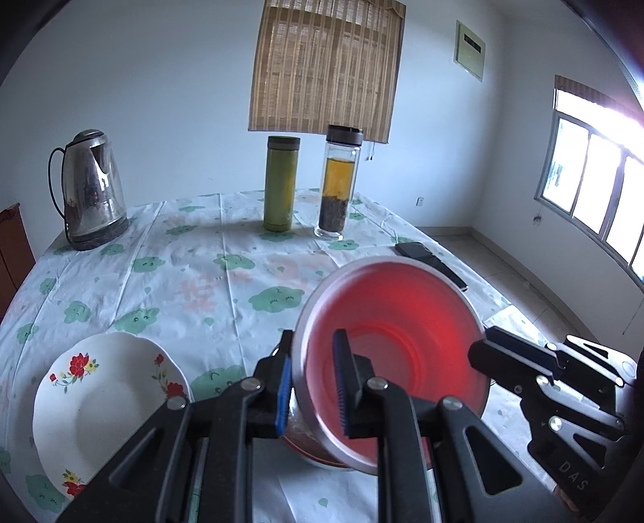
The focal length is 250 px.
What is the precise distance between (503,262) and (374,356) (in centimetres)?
322.2

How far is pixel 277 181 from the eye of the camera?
42.9cm

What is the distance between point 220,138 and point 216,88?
1.224 ft

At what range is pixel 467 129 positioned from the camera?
6.565 ft

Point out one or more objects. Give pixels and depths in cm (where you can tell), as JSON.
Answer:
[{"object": "plate", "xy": [109, 406]}, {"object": "clear tea bottle", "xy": [340, 181]}, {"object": "brown bowl", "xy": [310, 453], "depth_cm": 12.7}, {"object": "red bowl", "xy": [399, 346], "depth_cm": 15.9}, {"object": "green flask", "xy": [281, 183], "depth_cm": 43.1}, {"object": "shiny metal kettle", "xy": [91, 189]}]

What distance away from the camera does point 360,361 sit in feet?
0.313

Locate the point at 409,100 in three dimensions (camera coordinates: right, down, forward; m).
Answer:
(0.849, -1.560, 1.669)

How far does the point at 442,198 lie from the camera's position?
2.430 metres

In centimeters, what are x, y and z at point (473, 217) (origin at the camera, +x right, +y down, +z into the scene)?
(215.6, -79.0, 278.6)

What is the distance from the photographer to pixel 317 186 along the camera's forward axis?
189.9cm

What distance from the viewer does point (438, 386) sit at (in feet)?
0.442

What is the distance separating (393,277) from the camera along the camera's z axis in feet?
0.480

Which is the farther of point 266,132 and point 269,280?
point 266,132

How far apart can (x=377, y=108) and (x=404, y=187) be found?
828mm

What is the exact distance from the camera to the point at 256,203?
0.603 m

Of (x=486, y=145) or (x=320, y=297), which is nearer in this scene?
(x=320, y=297)

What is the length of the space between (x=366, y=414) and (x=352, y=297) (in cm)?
8.4
